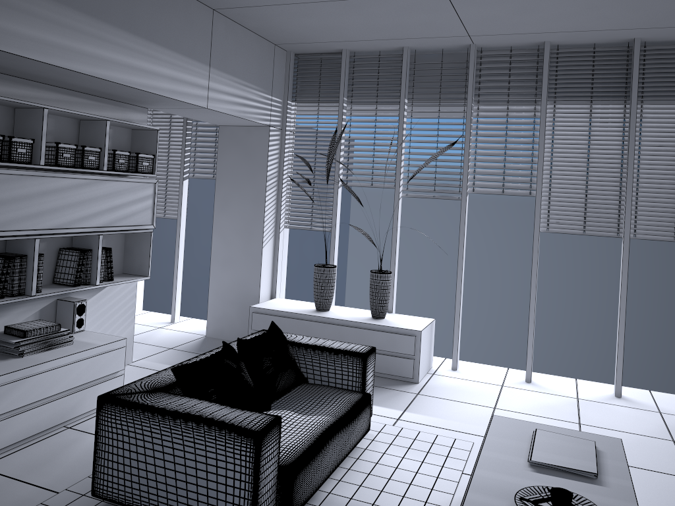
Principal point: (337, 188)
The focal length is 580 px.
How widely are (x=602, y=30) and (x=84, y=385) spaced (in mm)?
4757

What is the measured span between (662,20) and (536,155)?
4.85ft

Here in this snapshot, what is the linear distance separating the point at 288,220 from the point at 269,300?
879 mm

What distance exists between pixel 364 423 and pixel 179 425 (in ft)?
4.42

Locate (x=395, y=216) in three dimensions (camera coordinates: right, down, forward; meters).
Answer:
(0.56, 0.27, 5.67)

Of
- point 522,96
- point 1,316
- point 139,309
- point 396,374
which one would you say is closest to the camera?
point 1,316

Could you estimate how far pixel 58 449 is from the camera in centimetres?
336

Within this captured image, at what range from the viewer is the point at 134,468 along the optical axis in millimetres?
2666

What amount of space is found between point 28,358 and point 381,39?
3888mm

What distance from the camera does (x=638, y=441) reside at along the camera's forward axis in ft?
13.1

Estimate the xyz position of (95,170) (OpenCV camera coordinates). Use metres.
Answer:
(-1.74, -0.13, 4.17)

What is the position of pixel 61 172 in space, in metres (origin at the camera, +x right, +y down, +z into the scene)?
(-1.85, -0.11, 3.89)

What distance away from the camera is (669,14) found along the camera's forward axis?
4320 millimetres

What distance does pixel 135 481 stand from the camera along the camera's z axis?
266 cm

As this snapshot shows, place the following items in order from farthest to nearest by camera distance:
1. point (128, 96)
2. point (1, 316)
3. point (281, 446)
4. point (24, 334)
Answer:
point (128, 96) > point (1, 316) > point (24, 334) > point (281, 446)

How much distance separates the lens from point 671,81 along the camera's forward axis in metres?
4.94

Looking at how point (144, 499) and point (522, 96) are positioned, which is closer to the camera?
point (144, 499)

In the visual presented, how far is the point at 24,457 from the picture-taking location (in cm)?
324

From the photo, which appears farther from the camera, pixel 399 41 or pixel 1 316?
pixel 399 41

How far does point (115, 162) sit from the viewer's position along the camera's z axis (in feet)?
14.2

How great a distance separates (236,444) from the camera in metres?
2.47

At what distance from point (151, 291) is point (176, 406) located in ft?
32.5
